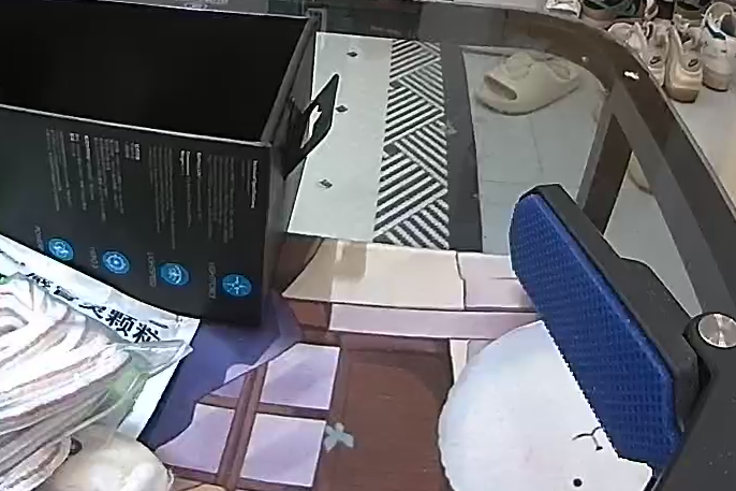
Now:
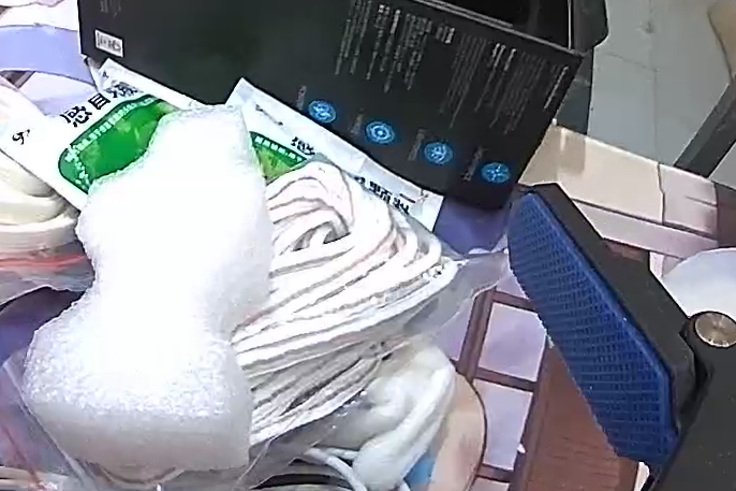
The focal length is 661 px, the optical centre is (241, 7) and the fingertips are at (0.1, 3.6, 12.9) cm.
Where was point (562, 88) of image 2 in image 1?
[262, 184]
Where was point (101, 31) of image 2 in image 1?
out of view
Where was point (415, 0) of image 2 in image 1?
[108, 125]
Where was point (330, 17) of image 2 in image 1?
[41, 155]
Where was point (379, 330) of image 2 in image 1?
[42, 415]
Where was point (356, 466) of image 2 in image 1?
out of view
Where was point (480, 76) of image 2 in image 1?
[179, 187]
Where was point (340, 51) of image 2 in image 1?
[53, 184]
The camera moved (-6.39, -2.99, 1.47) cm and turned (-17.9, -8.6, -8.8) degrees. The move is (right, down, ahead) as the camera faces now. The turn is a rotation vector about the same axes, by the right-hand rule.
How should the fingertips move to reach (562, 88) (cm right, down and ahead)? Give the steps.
In image 1: (262, 184)
Lens distortion: too large to triangulate
Depth ~ 17.8 cm
Right of the camera ~ 9.5 cm
Down from the camera ~ 2.4 cm
Offset = (right, down, depth) - fingertips = (9.5, 2.4, 17.8) - (0.1, 3.6, 12.9) = (9.4, -1.2, 4.9) cm
Between the fingers? no
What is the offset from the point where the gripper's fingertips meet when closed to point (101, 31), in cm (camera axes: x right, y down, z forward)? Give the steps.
In image 1: out of view, so can't triangulate
Depth ~ 24.8 cm
Right of the camera = (x - centre x) * depth / focal length = (101 - 241) * 24.8 / 661 = -5.3 cm
Down from the camera = (y - centre y) * depth / focal length = (31 - 7) * 24.8 / 661 = 0.9 cm
Offset = (right, down, depth) - fingertips = (-5.3, 0.9, 24.8) - (0.1, 3.6, 12.9) = (-5.4, -2.7, 11.9) cm
Between the fingers? no
